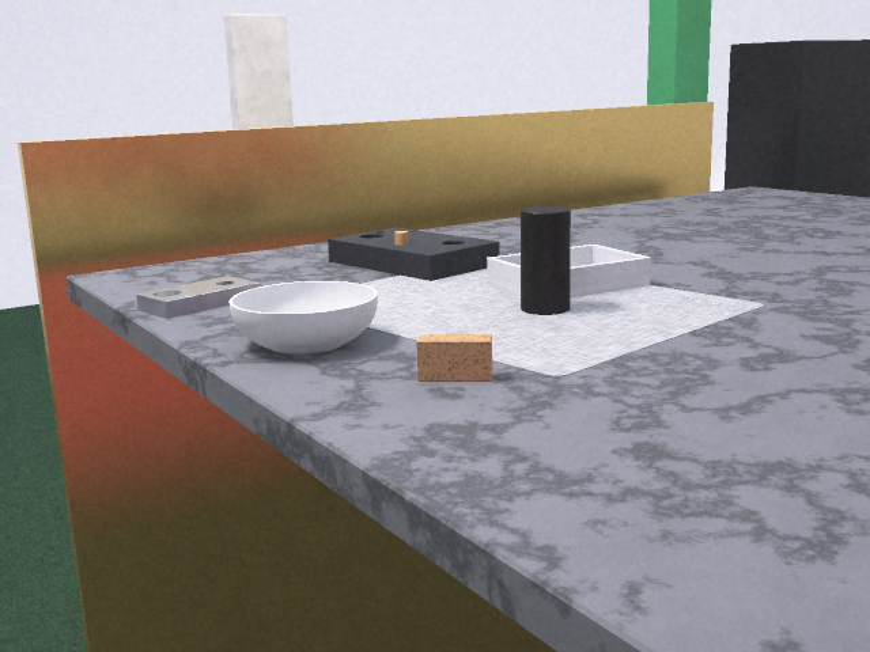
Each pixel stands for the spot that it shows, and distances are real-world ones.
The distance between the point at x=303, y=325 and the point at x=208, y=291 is 22.4 cm.
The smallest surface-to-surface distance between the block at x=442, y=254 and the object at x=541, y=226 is 14.9 cm.
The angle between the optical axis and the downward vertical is 75°.
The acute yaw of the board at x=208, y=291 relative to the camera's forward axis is 45°.
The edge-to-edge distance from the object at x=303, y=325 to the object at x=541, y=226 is 14.0 cm.
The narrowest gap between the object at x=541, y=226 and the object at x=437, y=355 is 17.2 cm.
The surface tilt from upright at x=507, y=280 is 0°.
